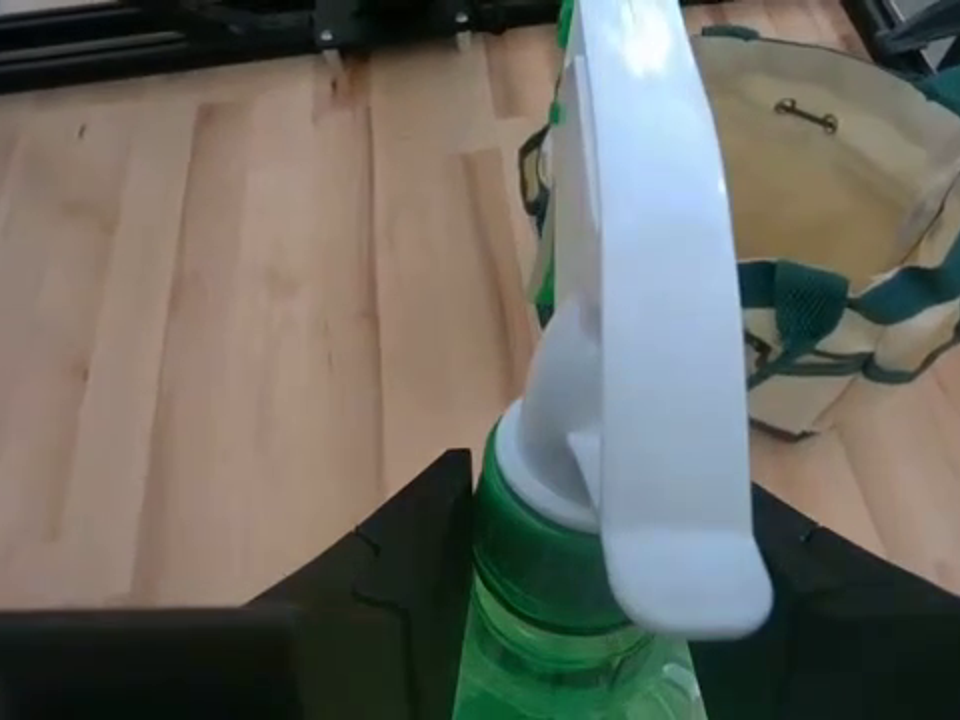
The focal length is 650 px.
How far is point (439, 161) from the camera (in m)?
0.47
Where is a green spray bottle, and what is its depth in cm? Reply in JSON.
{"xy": [619, 563], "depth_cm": 5.6}
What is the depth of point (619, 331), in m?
0.06
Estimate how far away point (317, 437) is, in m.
0.38
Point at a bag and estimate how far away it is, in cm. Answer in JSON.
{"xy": [851, 141], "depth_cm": 31.1}
